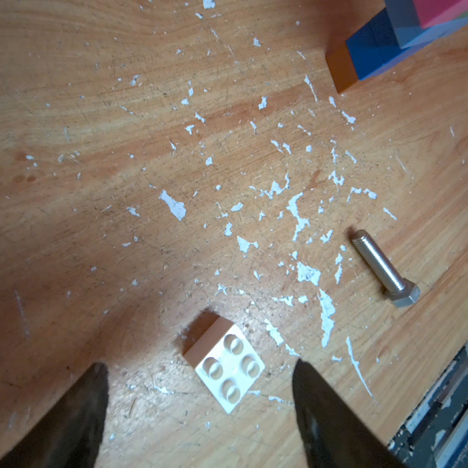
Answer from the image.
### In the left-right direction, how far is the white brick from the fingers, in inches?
right: 0.6

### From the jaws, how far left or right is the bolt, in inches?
right: 5.8

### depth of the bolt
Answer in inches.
8.1

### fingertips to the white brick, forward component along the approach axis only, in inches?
1.3

